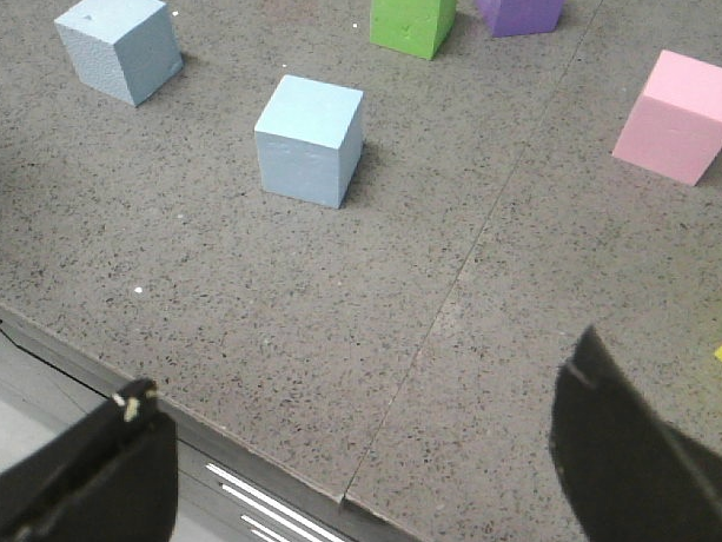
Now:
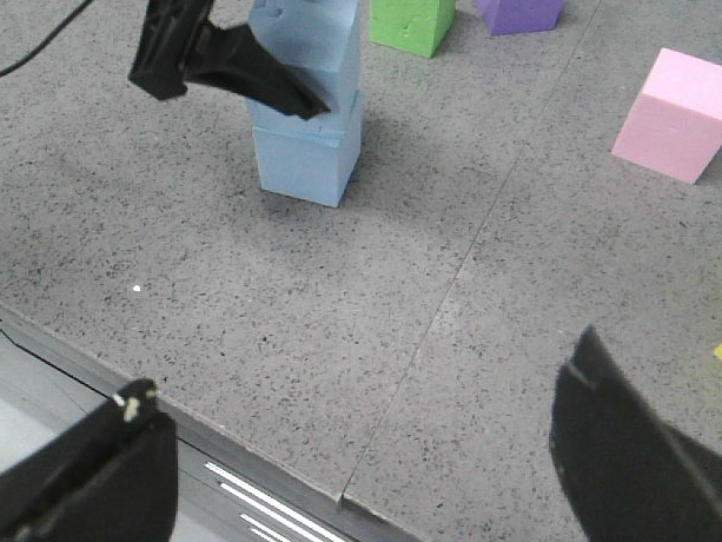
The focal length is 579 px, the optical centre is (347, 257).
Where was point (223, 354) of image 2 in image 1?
[224, 355]
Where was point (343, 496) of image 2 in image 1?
[345, 497]
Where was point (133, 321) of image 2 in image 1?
[135, 322]
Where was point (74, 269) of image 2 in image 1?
[76, 270]
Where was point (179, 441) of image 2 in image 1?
[180, 442]
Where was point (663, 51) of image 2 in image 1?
[663, 53]
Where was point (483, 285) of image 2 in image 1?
[484, 287]
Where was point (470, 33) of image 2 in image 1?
[471, 35]
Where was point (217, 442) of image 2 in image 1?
[218, 443]
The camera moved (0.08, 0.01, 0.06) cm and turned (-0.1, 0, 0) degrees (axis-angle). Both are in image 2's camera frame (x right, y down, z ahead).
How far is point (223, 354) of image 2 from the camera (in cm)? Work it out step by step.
Same point in image 1: (224, 355)
Lens distortion: small
With the camera's turn undone = (224, 355) rotated by (0.1, 0, 0) degrees = (224, 354)
Disparity in x = 224 - 223 = 1 px, too small to triangulate
Estimated depth ≈ 35.0 cm
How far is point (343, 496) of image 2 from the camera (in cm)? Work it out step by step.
Same point in image 1: (345, 497)
Lens distortion: small
With the camera's turn undone = (345, 497) rotated by (0.1, 0, 0) degrees = (345, 496)
Disparity in x = 345 - 343 = 2 px, too small to triangulate
Estimated depth ≈ 30.7 cm
